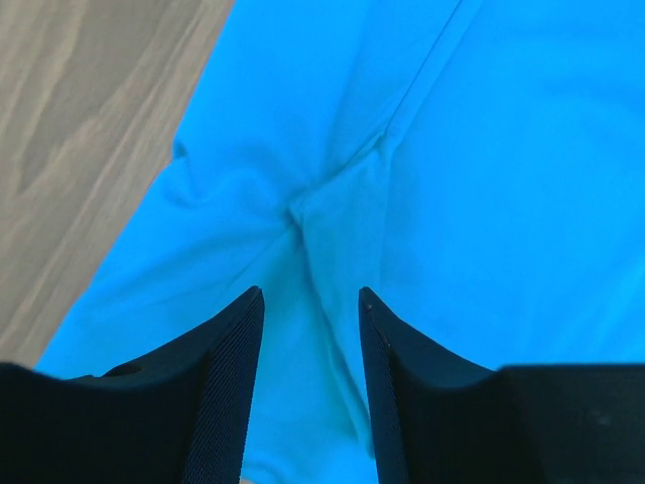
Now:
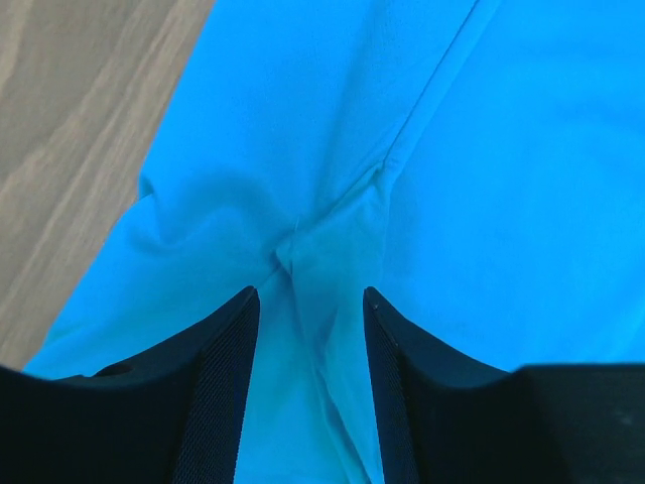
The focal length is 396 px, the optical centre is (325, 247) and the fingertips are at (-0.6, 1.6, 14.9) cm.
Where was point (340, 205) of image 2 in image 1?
[346, 170]
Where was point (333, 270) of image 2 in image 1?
[340, 227]
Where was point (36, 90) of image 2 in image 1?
[90, 68]
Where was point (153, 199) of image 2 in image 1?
[185, 161]
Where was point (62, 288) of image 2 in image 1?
[105, 241]
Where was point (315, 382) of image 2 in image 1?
[323, 329]
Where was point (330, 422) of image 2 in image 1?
[336, 370]
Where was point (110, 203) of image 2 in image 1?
[148, 165]
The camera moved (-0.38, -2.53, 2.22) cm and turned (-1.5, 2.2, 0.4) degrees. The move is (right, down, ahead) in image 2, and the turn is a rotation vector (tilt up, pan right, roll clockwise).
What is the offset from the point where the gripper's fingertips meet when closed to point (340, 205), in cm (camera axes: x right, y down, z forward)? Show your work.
Match in image 1: (346, 170)
Lens distortion: small
Without the rotation = (346, 170) rotated by (1.5, -2.2, -0.4) degrees = (330, 159)
Disparity in y = 159 - 205 = -46 px
Pixels from centre = 159 - 247 = -88 px
Depth = (focal length * move down - pixels from centre * move ahead) / disparity = (396 * (-2.53) - (-88) * 2.22) / (-46) = (-1001.88 - (-195.36)) / (-46) = -806.52 / (-46) = 17.5 cm
Right of the camera = (x - centre x) * depth / focal length = (340 - 325) * 17.5 / 396 = 0.7 cm
Down from the camera = (y - centre y) * depth / focal length = (205 - 247) * 17.5 / 396 = -1.9 cm
From the fingertips = (right, down, depth) - fingertips = (0.7, -1.9, 17.5) - (-0.6, 1.6, 14.9) = (1.3, -3.5, 2.6) cm
Is that point where the fingertips would close? no
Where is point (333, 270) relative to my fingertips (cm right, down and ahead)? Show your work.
Match in image 1: (340, 227)
Lens distortion: small
Without the rotation = (340, 227) rotated by (1.5, -2.2, -0.4) degrees = (325, 217)
Disparity in y = 217 - 270 = -53 px
Pixels from centre = 217 - 247 = -30 px
Depth = (focal length * move down - pixels from centre * move ahead) / disparity = (396 * (-2.53) - (-30) * 2.22) / (-53) = (-1001.88 - (-66.6)) / (-53) = -935.28 / (-53) = 17.6 cm
Right of the camera = (x - centre x) * depth / focal length = (333 - 325) * 17.6 / 396 = 0.4 cm
Down from the camera = (y - centre y) * depth / focal length = (270 - 247) * 17.6 / 396 = 1.0 cm
From the fingertips = (right, down, depth) - fingertips = (0.4, 1.0, 17.6) - (-0.6, 1.6, 14.9) = (1.0, -0.6, 2.7) cm
Is that point where the fingertips would close? no
